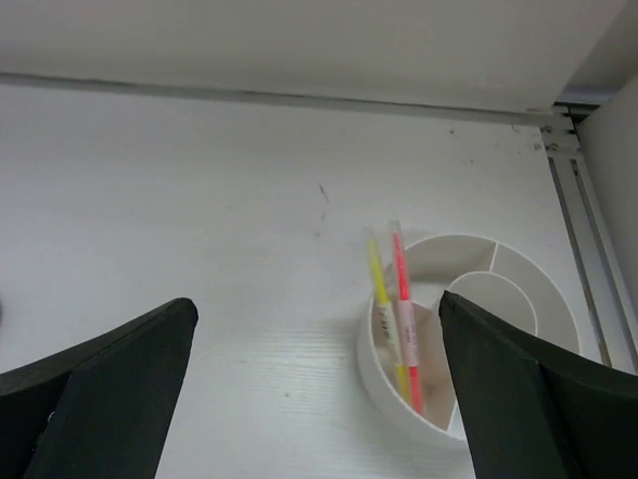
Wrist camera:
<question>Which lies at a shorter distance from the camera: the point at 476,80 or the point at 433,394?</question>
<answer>the point at 433,394</answer>
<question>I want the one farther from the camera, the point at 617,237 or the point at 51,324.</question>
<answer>the point at 617,237</answer>
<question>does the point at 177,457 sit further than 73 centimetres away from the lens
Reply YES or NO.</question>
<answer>NO</answer>
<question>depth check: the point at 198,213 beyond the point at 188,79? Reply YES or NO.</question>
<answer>NO</answer>
